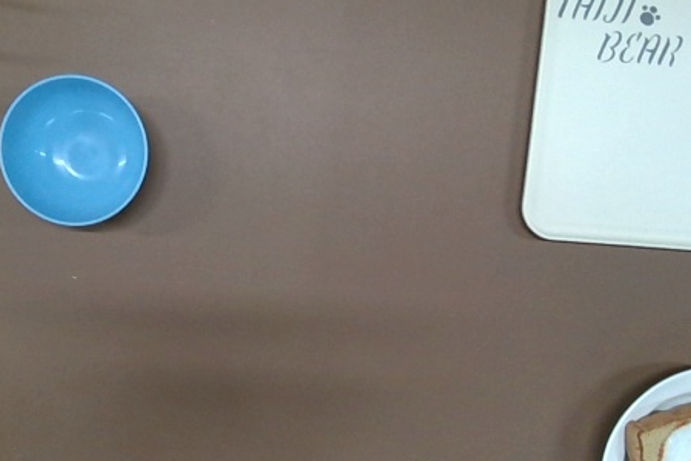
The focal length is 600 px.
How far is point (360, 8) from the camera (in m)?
0.577
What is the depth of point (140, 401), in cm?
61.5
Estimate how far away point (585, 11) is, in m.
0.576
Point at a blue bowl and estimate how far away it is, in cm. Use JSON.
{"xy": [72, 135], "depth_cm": 57.0}
